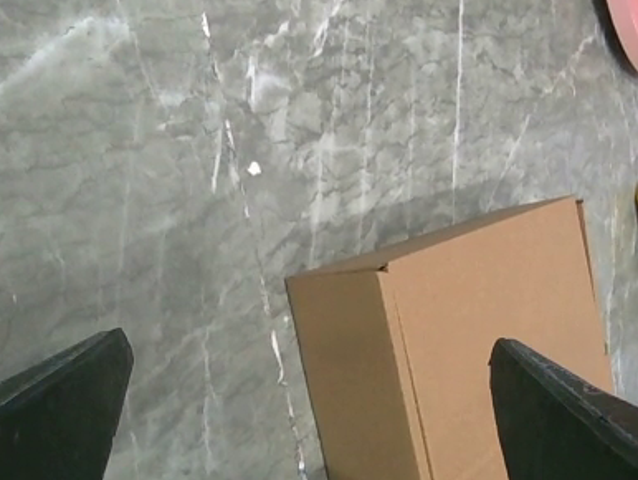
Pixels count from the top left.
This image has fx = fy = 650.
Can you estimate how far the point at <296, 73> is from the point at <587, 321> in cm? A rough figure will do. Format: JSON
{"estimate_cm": 20}
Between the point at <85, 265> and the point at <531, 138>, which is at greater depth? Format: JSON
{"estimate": "point at <531, 138>"}
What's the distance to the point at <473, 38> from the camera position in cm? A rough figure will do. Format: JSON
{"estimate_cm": 39}
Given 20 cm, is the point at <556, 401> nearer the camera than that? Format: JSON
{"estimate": true}
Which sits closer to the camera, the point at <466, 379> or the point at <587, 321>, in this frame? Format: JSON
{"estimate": "point at <466, 379>"}
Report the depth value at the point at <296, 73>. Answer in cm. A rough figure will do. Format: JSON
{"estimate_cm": 28}
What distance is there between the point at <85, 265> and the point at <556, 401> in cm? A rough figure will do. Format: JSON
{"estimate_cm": 15}
